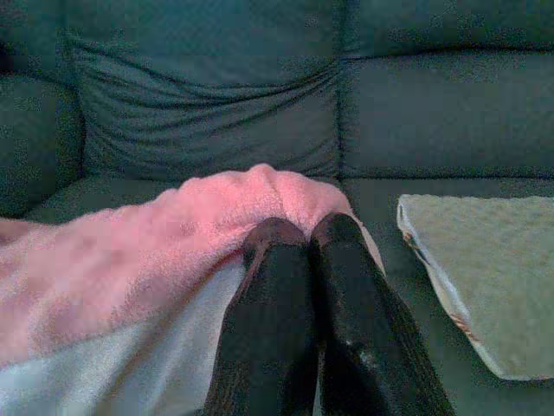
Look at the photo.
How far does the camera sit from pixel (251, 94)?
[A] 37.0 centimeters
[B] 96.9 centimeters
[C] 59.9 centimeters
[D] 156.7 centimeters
[C]

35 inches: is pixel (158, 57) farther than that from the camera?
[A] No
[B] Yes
[A]

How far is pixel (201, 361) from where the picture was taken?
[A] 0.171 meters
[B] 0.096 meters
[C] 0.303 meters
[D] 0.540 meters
[B]

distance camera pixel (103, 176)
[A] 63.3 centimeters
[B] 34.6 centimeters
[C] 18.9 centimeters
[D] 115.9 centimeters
[A]

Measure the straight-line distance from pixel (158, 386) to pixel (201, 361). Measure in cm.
1.4 centimeters

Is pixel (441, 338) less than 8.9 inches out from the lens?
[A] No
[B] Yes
[A]

